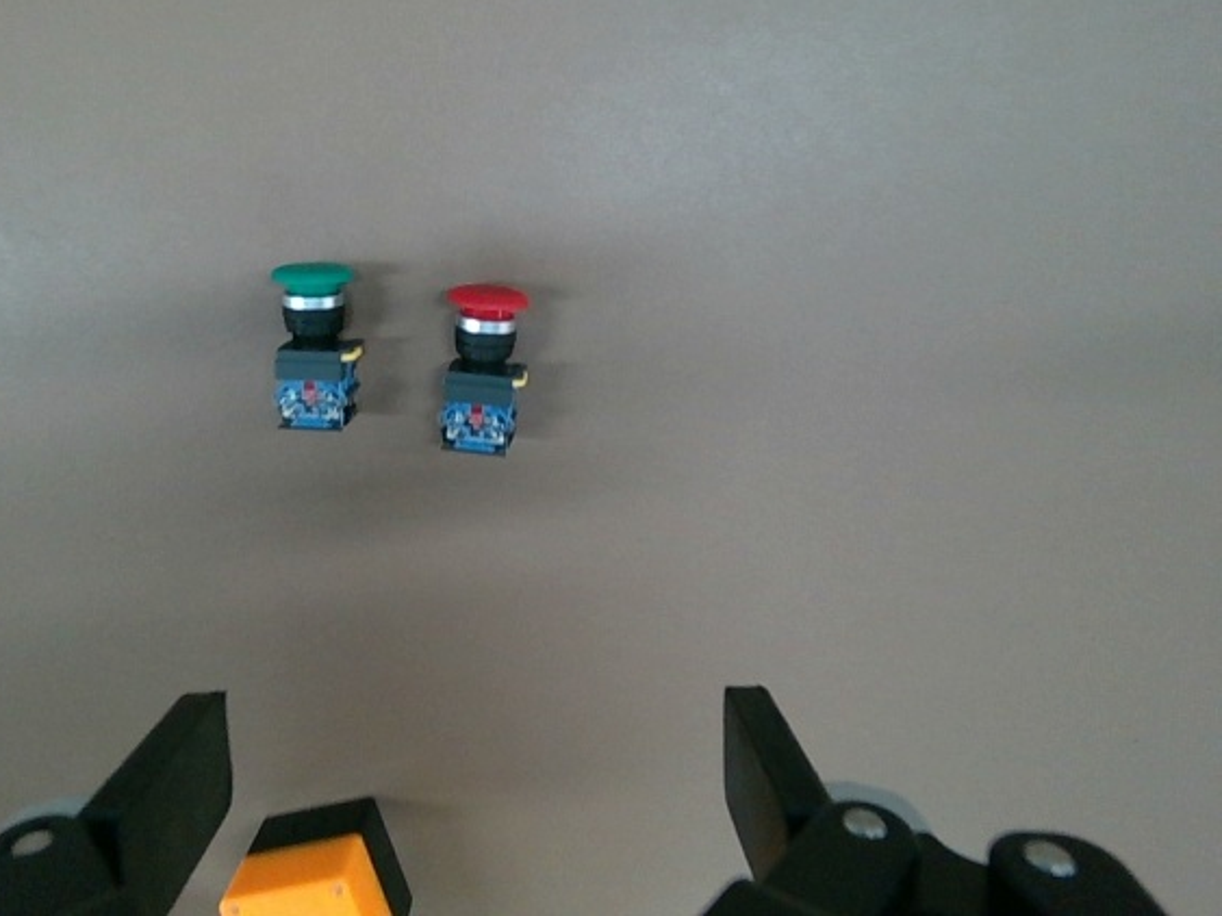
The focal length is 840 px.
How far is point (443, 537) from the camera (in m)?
0.450
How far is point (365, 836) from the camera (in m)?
0.468
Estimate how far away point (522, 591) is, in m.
0.455
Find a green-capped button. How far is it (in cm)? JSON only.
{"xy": [302, 276], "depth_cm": 39.1}
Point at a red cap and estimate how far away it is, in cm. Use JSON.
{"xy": [487, 302], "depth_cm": 38.7}
